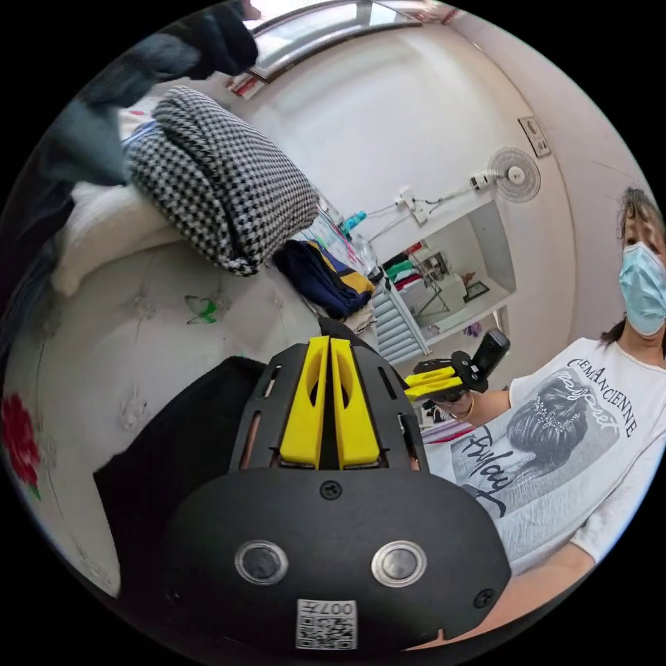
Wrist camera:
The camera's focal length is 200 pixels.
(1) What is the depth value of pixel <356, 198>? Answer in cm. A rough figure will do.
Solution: 165 centimetres
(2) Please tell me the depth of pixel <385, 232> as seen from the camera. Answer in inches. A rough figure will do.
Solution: 72 inches
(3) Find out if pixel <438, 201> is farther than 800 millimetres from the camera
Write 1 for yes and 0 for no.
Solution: 1
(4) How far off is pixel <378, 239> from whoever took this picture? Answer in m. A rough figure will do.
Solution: 1.89 metres
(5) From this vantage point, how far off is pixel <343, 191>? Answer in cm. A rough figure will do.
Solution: 162 centimetres
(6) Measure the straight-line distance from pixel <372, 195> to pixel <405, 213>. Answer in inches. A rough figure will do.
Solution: 15 inches
